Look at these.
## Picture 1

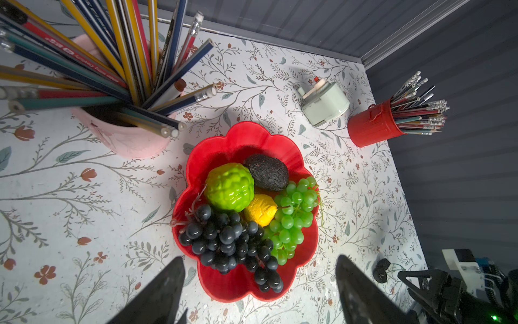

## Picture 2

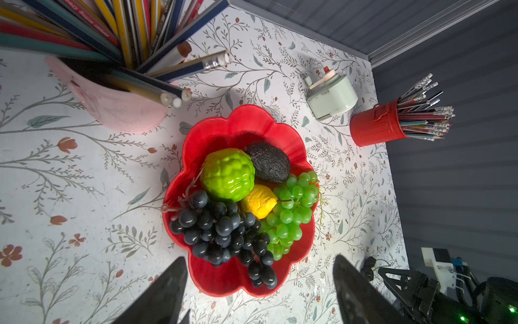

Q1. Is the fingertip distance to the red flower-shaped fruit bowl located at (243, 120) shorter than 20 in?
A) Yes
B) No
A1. A

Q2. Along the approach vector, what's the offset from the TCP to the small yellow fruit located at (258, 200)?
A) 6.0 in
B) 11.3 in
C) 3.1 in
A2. A

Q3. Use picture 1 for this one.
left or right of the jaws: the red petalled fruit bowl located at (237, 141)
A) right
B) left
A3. B

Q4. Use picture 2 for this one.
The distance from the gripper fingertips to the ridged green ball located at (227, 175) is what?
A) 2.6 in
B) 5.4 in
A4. B

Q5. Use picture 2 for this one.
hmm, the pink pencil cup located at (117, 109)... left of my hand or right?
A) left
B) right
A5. A

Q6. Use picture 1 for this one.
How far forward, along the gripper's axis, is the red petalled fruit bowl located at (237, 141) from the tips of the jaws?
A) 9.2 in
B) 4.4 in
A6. A

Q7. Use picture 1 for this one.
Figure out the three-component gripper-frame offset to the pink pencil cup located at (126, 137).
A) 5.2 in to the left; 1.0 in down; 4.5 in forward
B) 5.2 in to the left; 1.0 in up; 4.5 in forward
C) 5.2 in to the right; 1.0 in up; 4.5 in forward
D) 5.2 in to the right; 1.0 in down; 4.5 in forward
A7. B

